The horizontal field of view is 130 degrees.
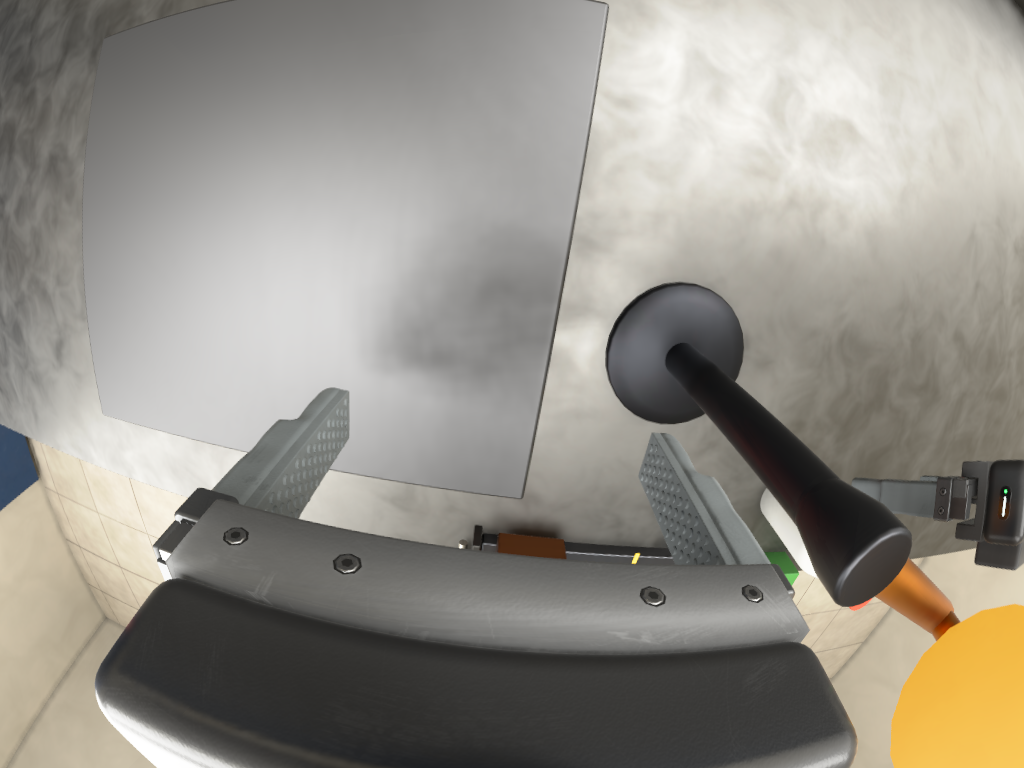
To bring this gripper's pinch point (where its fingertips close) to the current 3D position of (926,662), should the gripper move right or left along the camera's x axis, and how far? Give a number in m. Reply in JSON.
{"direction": "right", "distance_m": 0.173}

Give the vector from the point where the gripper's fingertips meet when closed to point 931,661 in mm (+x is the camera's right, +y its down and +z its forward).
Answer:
(175, 93, -62)

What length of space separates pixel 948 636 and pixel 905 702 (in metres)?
0.032

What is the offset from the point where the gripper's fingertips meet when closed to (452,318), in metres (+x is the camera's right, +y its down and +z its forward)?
(-0.021, -0.047, 0.029)

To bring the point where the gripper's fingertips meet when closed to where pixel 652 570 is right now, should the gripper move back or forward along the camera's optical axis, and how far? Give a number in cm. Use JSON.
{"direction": "back", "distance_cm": 8.9}

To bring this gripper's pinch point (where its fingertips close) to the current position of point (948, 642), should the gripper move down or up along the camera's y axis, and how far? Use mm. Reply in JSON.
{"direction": "down", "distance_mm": 85}

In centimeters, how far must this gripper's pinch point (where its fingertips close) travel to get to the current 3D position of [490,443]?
5.3

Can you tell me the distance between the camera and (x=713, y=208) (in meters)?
0.347

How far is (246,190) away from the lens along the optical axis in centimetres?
16.9

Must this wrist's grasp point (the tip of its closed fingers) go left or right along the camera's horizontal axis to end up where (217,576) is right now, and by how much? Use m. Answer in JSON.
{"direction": "left", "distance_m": 0.040}

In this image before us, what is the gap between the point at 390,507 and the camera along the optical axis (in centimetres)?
46.0

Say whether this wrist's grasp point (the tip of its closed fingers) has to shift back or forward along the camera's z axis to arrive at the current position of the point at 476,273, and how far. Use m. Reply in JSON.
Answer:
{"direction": "forward", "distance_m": 0.022}

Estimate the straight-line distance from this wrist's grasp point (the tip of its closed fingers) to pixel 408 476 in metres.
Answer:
0.081

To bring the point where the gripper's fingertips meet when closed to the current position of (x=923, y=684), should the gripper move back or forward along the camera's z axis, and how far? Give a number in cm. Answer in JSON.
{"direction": "back", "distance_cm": 6.4}

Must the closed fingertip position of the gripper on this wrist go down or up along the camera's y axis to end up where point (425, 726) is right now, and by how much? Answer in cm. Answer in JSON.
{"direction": "down", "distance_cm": 2.1}

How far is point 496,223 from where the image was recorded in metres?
0.177

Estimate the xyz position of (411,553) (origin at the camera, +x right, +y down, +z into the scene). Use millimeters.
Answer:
(-17, 28, 70)

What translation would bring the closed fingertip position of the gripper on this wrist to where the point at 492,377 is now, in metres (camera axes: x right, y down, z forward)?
(-0.004, -0.022, 0.039)
